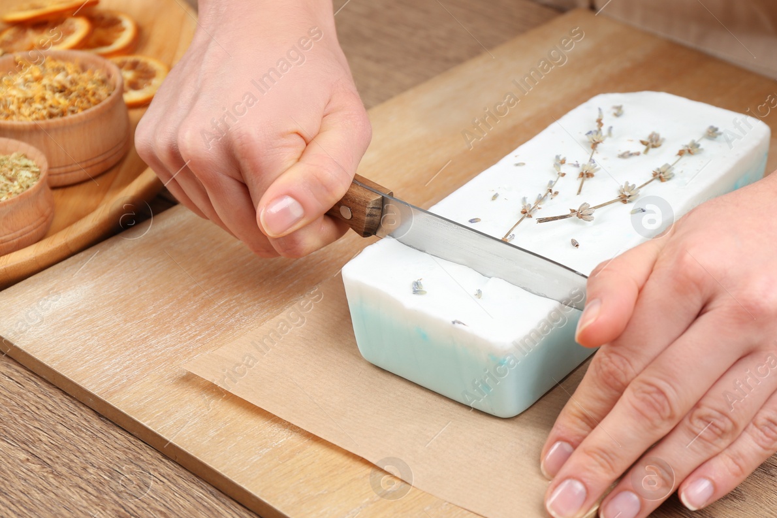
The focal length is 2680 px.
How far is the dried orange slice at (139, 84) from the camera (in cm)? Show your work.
Endpoints: (117, 67), (168, 67)
Actual size ≈ 2.5 cm
Apparent size = 168 - 117 = 51 px
Depth = focal length · actual size / apparent size = 2680 · 2.5 / 51 = 131.4 cm
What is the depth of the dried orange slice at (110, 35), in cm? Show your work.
Endpoints: (80, 43), (133, 43)
Actual size ≈ 2.7 cm
Apparent size = 133 - 80 = 53 px
Depth = focal length · actual size / apparent size = 2680 · 2.7 / 53 = 136.5 cm
